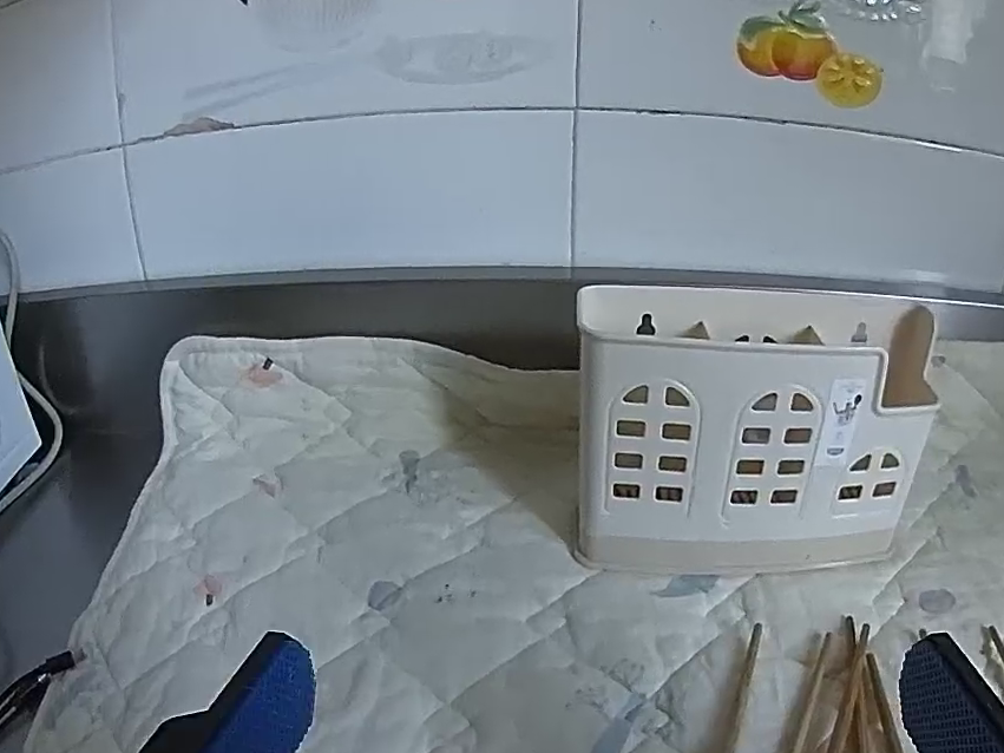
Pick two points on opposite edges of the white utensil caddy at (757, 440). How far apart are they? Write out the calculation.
Actual span ≈ 15.4 cm
Edge pixels: (757, 290), (757, 569)
Span in the image = 569 − 290 = 279 px
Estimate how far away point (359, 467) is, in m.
0.46
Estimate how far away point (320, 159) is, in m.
0.43
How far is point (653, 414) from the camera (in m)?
0.35
